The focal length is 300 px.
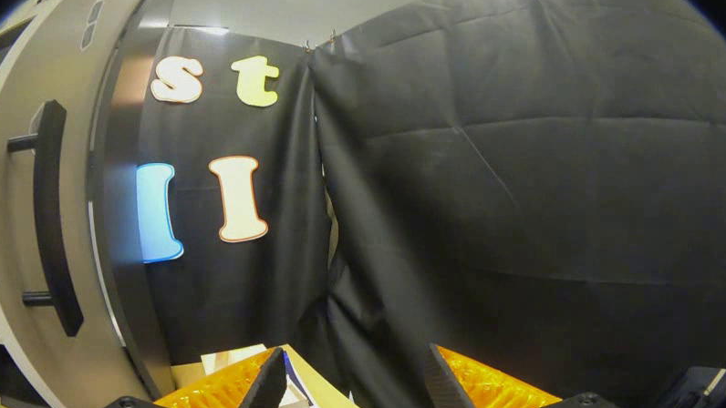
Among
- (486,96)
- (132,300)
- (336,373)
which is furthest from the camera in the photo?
(336,373)

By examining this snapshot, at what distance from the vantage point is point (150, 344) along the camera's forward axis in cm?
34.4

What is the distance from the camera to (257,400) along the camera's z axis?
3.40 inches

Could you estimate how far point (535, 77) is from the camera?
517 mm

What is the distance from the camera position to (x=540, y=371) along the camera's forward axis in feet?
1.575

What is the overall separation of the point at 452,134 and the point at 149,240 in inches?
32.67

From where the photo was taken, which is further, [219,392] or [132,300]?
[132,300]

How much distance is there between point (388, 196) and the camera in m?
0.850

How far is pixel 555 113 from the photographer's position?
1.615 feet

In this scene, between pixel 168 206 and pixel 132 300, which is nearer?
pixel 132 300

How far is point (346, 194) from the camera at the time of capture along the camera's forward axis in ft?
3.223

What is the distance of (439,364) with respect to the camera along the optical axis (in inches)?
4.47

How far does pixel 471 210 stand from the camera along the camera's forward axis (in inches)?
25.40

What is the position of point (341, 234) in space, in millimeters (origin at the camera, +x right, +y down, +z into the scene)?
(-76, 123, 1021)

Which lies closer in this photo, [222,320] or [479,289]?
[479,289]

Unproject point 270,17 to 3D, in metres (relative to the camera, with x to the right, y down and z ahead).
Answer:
(-0.458, -1.108, 1.157)

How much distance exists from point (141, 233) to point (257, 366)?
69.4 cm

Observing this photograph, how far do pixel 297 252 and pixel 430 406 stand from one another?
0.777 m

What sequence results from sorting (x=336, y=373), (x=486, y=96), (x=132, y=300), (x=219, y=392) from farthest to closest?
1. (x=336, y=373)
2. (x=486, y=96)
3. (x=132, y=300)
4. (x=219, y=392)

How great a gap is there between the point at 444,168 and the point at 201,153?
2.423ft

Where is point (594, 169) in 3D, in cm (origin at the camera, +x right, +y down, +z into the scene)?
(45.6, -9.0, 44.0)

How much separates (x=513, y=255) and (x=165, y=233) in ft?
2.790

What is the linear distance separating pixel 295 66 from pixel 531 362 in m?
1.496
